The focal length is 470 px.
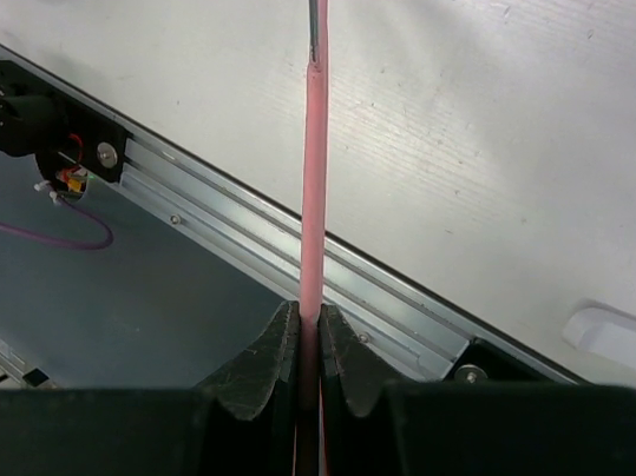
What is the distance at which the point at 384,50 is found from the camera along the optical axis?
1.174ft

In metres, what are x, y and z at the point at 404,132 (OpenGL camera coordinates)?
(0.068, 0.084, -0.373)

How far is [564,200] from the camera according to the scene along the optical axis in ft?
1.11

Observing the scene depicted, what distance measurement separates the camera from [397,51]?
1.163 ft

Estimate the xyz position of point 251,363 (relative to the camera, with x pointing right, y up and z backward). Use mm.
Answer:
(-13, -25, -91)

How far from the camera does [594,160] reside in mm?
323

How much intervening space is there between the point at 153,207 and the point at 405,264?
0.29 metres

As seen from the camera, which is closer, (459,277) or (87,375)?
(459,277)

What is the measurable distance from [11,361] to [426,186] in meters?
0.81

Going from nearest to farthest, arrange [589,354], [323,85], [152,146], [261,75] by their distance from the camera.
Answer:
[323,85] → [589,354] → [261,75] → [152,146]

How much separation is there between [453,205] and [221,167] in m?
0.23

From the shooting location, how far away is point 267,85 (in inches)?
16.16

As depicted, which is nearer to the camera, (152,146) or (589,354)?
(589,354)

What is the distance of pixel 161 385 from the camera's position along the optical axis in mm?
632

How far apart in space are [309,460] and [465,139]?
0.30 metres

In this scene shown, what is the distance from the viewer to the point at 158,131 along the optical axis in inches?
18.94

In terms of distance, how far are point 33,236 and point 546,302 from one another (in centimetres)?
64.3

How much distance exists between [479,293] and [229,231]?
25.3 cm

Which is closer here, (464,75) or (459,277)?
(464,75)

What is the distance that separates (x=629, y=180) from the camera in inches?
12.50

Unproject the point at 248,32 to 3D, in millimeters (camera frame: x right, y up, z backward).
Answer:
(-60, 178, -401)

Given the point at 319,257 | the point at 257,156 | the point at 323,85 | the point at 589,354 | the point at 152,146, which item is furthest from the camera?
the point at 152,146

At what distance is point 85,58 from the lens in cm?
49.1
